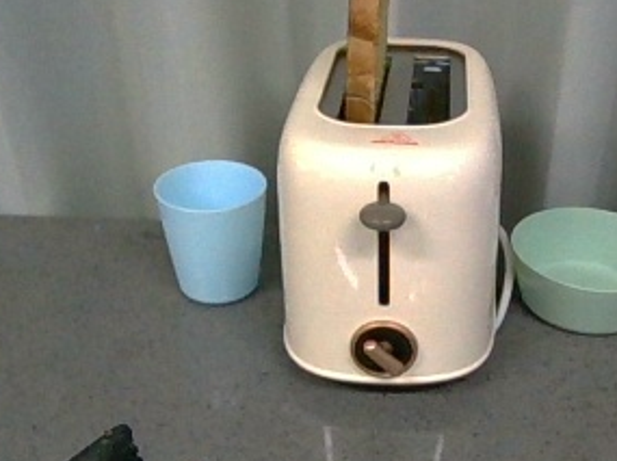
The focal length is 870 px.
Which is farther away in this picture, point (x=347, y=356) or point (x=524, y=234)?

point (x=524, y=234)

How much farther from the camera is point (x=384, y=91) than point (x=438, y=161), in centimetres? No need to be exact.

10

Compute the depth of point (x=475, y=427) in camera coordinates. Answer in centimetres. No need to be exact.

51

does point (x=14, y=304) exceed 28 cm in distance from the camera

Yep.

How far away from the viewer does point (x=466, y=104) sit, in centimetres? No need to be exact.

52

